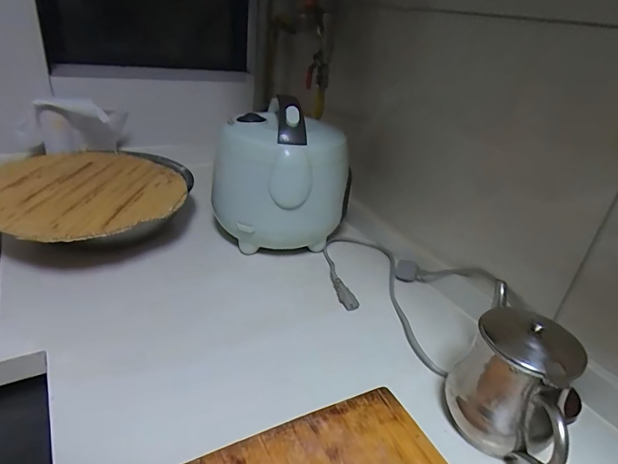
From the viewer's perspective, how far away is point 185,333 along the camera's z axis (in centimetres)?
57.2

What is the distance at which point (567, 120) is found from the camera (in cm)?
107.2

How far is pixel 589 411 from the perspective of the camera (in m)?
0.51

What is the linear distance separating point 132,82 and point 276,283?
69.3cm

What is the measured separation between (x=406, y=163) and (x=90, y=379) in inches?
31.77

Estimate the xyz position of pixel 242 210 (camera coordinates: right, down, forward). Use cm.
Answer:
(-12.1, -3.9, 74.7)

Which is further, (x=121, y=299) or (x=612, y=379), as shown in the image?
(x=121, y=299)

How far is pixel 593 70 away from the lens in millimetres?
1001

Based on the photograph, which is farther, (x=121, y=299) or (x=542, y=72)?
(x=542, y=72)

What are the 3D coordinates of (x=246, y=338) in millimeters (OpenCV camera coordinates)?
(-87, 148, 570)

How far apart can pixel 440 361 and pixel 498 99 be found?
73.7 cm

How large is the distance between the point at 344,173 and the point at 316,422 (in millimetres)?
425

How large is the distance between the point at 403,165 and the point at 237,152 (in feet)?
1.62

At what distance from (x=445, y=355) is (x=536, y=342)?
175mm

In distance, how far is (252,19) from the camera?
3.077 feet

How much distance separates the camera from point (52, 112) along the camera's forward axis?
2.757 ft

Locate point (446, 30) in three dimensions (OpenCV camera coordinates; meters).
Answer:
(0.294, -0.430, 0.873)

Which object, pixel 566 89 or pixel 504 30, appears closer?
pixel 504 30

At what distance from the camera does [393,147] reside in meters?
0.98

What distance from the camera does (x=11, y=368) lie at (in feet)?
1.67

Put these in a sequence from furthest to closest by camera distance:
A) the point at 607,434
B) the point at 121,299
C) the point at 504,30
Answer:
the point at 504,30 > the point at 121,299 > the point at 607,434

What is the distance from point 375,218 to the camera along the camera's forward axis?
1.09 meters

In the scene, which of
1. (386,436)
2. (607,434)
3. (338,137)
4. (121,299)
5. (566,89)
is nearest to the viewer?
(386,436)
